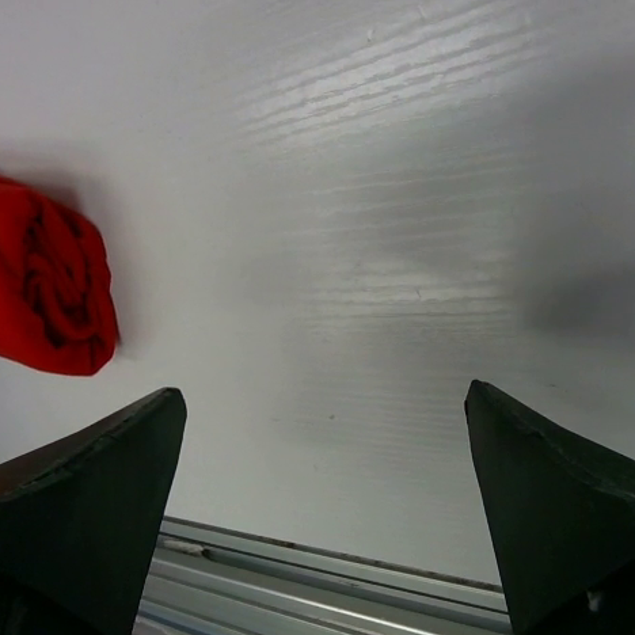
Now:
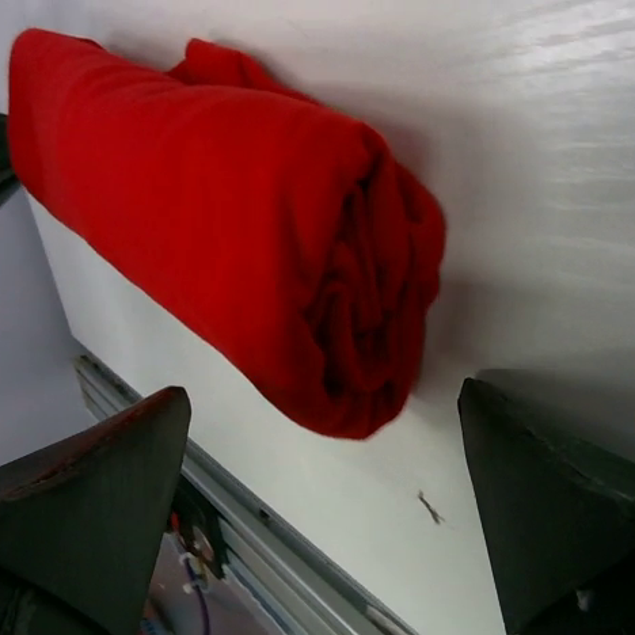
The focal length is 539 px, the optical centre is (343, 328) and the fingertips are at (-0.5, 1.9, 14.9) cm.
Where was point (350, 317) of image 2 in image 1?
[54, 297]
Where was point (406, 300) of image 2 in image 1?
[92, 284]
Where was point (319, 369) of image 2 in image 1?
[41, 328]
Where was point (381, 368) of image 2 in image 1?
[88, 326]
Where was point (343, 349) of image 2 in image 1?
[54, 314]
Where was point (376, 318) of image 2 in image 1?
[76, 298]
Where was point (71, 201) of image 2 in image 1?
out of view
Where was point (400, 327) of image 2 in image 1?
[96, 298]
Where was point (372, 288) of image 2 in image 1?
[68, 275]
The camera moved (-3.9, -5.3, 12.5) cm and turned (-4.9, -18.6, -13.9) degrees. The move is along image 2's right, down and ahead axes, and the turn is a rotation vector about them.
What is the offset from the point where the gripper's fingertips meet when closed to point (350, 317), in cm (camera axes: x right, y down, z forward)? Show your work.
Match in image 1: (54, 297)
Lens distortion: small
With the camera's turn undone = (54, 297) rotated by (4.9, 18.6, 13.9) degrees = (267, 214)
Shift in y = 214 - 317 = -103 px
Pixels from centre = 214 - 328 = -114 px
Depth = (focal length · move down - pixels from centre · move ahead) / shift = (539 · (-5.3) - (-114) · 12.5) / (-103) = (-2856.7 - (-1425)) / (-103) = -1431.7 / (-103) = 13.9 cm
Right of the camera = (x - centre x) · depth / focal length = (350 - 343) · 13.9 / 539 = 0.2 cm
Down from the camera = (y - centre y) · depth / focal length = (317 - 328) · 13.9 / 539 = -0.3 cm
From the fingertips = (right, down, depth) - fingertips = (0.2, -0.3, 13.9) - (-0.5, 1.9, 14.9) = (0.7, -2.2, -1.0) cm
Between the fingers? no
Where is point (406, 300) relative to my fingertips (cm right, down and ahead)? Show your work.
Match in image 1: (92, 284)
Lens distortion: small
With the camera's turn undone = (92, 284) rotated by (4.9, 18.6, 13.9) degrees = (301, 208)
Shift in x = 301 - 406 = -105 px
Pixels from centre = 301 - 343 = -42 px
Depth = (focal length · move right - pixels from centre · move ahead) / shift = (539 · (-3.9) - (-42) · 12.5) / (-105) = (-2102.1 - (-525)) / (-105) = -1577.1 / (-105) = 15.0 cm
Right of the camera = (x - centre x) · depth / focal length = (406 - 343) · 15.0 / 539 = 1.8 cm
Down from the camera = (y - centre y) · depth / focal length = (300 - 328) · 15.0 / 539 = -0.8 cm
From the fingertips = (right, down, depth) - fingertips = (1.8, -0.8, 15.0) - (-0.5, 1.9, 14.9) = (2.3, -2.7, 0.1) cm
Between the fingers? no
